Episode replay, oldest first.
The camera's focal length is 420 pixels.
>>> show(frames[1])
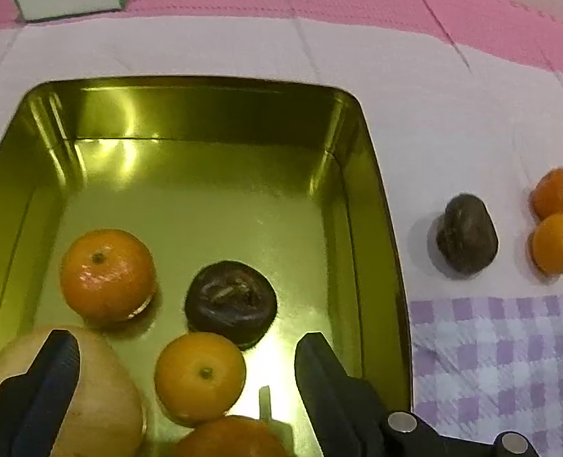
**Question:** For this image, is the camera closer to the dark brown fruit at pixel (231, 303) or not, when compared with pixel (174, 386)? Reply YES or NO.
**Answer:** NO

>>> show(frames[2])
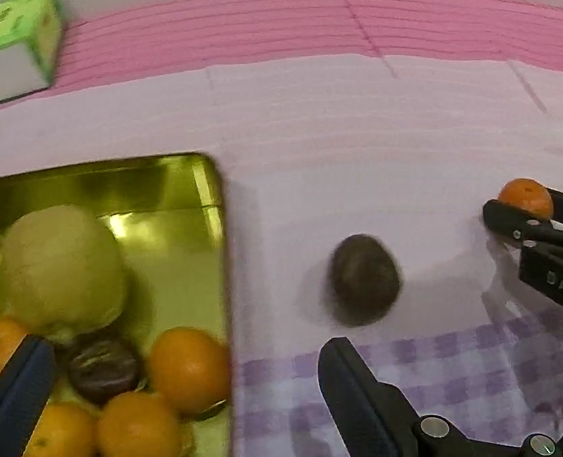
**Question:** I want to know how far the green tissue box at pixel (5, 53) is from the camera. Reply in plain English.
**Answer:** Depth: 11.0 inches.

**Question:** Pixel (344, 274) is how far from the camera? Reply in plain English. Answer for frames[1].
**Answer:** 8.1 inches from the camera.

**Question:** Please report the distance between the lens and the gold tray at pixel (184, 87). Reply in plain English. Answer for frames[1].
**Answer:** The camera is 7.7 inches from the gold tray at pixel (184, 87).

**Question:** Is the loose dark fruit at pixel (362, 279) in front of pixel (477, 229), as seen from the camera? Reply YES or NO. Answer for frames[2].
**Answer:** YES

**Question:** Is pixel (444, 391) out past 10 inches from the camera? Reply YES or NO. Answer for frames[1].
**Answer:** NO

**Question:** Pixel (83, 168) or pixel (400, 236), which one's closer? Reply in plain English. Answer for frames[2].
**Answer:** Pixel (83, 168), it seems.

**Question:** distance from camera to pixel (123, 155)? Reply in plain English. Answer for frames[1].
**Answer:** I'd say 8.6 inches.

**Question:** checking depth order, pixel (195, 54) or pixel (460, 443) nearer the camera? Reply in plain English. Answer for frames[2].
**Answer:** Pixel (460, 443) is nearer the lens.

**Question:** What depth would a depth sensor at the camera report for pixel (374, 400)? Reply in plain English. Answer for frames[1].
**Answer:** Estimated at 3.4 inches.

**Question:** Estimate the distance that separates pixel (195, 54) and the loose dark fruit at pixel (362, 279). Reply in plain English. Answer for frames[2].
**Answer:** roughly 10.2 inches

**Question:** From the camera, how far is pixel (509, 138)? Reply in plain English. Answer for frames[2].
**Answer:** Roughly 11.6 inches.

